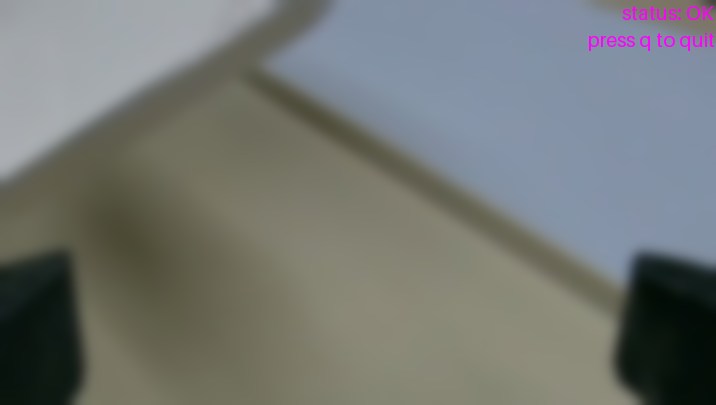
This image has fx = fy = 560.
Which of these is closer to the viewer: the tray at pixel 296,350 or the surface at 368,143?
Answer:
Should be the tray at pixel 296,350.
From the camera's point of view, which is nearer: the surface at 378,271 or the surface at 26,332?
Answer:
The surface at 26,332, I think.
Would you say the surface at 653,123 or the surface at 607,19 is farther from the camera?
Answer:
That's the surface at 607,19.
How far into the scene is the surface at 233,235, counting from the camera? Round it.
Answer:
10 in from the camera.
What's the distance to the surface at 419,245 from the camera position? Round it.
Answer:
The depth is 10 in.
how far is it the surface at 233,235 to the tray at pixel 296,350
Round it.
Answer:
Approximately 3 in.
